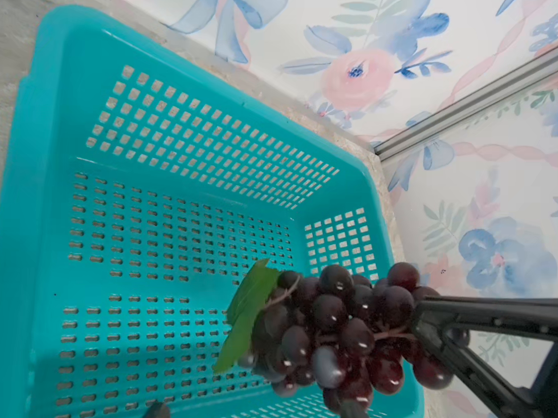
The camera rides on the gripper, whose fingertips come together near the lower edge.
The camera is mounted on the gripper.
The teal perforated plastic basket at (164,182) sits 25 cm from the gripper's fingertips.
